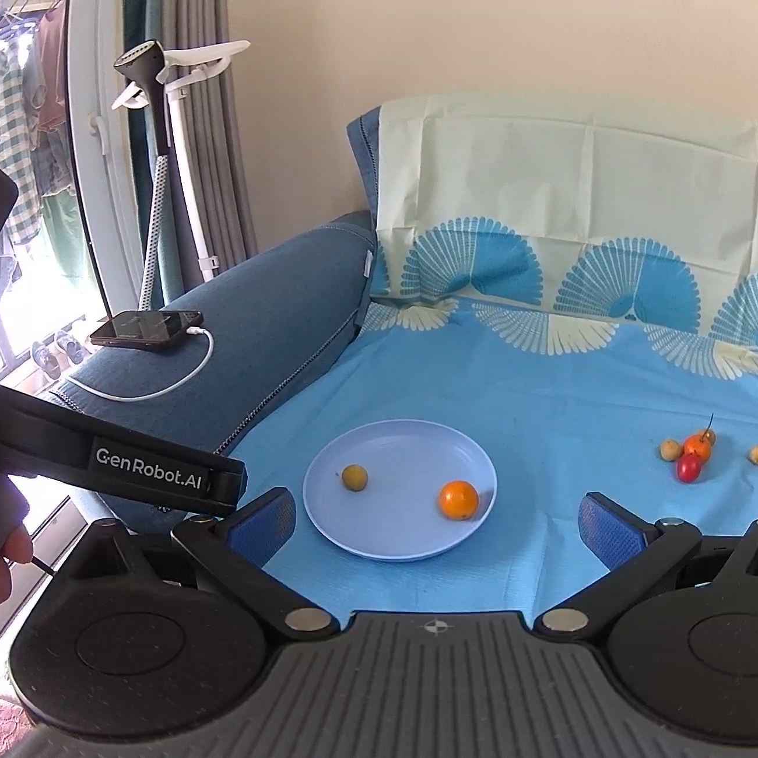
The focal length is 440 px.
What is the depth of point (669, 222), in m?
0.614
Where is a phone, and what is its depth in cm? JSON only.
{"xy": [148, 330], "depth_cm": 40.5}
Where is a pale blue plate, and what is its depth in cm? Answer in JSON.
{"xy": [396, 543], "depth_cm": 37.6}
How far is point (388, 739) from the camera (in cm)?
3.6
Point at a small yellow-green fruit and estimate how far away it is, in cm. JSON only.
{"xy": [354, 478], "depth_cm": 42.7}
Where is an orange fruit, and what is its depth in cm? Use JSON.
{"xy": [459, 500], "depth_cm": 38.7}
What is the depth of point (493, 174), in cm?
66.6
